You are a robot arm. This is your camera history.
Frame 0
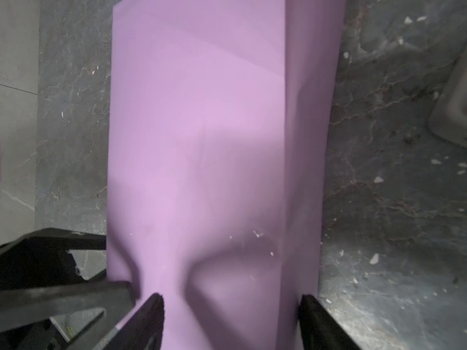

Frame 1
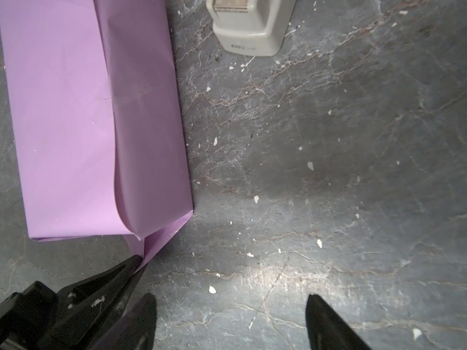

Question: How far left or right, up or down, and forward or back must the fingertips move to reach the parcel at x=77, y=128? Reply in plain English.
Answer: Head 4.4 inches to the left, 2.1 inches up and 3.7 inches forward.

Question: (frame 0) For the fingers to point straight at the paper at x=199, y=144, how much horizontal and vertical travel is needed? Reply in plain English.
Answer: Translate 0.5 inches to the left and 2.4 inches up.

